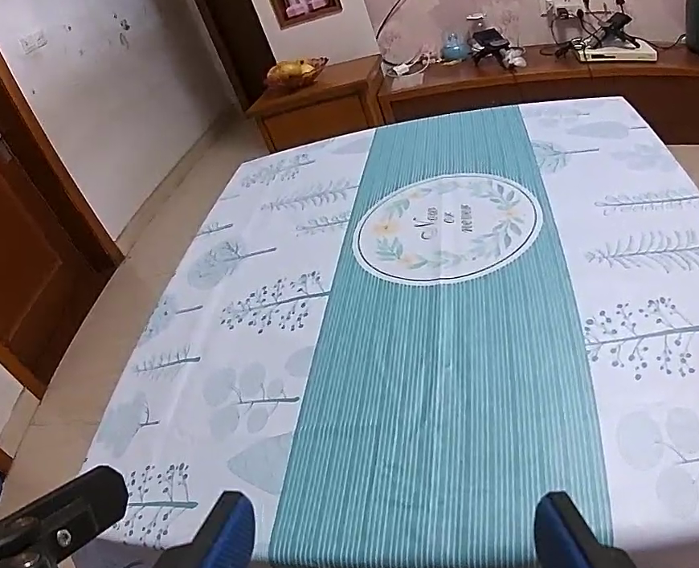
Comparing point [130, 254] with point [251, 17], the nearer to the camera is point [130, 254].
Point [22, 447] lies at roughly 5 ft from the camera.
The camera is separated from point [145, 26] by 8 ft.
